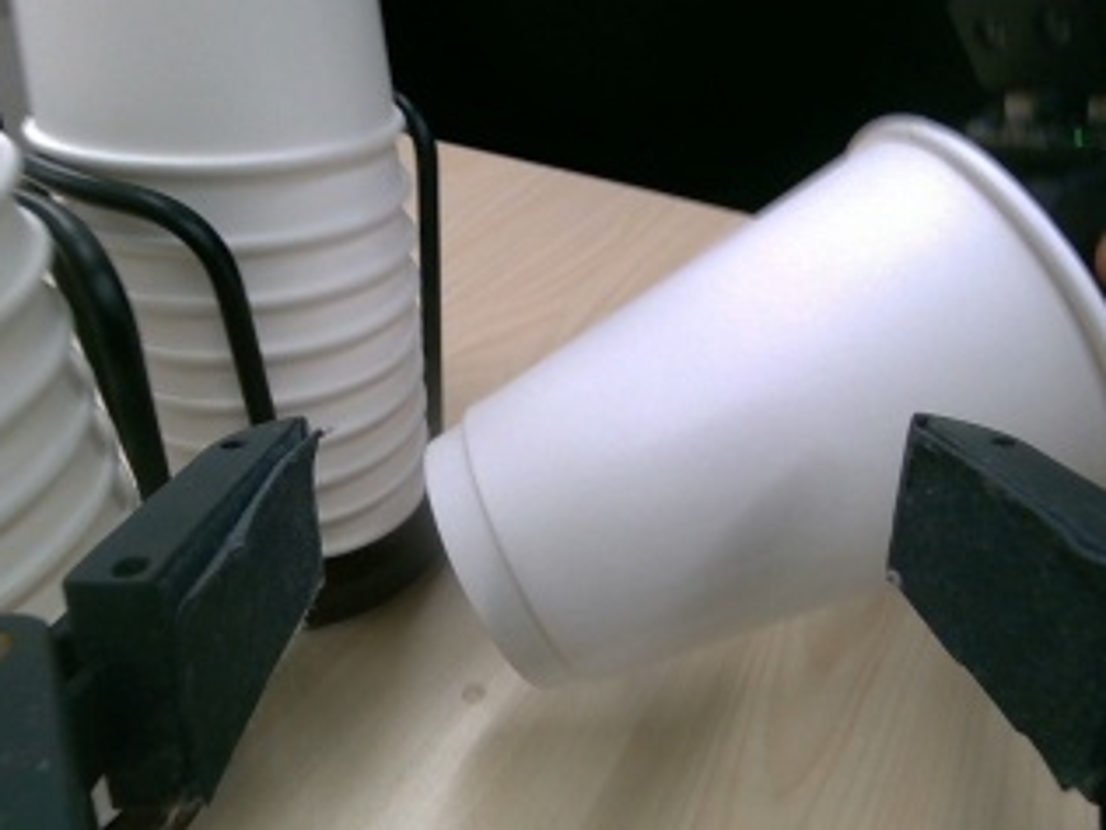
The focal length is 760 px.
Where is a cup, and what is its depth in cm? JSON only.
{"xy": [663, 488], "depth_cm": 14.0}
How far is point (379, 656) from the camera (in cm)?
21.9
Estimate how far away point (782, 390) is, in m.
0.134
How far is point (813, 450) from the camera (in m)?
0.134
